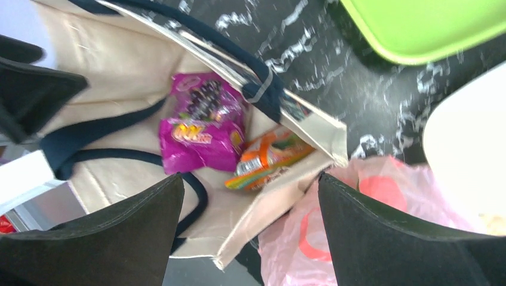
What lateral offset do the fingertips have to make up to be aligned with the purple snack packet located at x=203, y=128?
left by 71 mm
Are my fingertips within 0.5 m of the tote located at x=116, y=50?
yes
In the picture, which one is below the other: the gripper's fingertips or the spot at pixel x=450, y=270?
the spot at pixel x=450, y=270
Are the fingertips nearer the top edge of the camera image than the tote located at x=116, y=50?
no
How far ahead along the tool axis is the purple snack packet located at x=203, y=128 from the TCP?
190 mm
